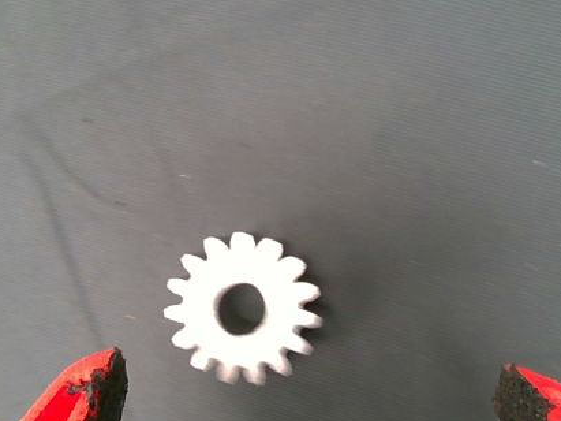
Question: Report the point-to-point distance between the loose planetary gear located at column 242, row 308 and the surface at column 318, row 186. Use centimetres.
Answer: About 4.3 cm apart.

Question: How far does the loose planetary gear located at column 242, row 308 lie from the point of view of this shot? Use centimetres.
Answer: Roughly 15.4 cm from the viewpoint.

Question: Based on this photo, what's the distance between the surface at column 83, row 59 and the surface at column 425, row 420? Use centimetres.
Answer: That's roughly 15.5 cm.

Question: Which of the surface at column 83, row 59 and the surface at column 209, row 342 is the camera farther from?
Answer: I'd go with the surface at column 83, row 59.

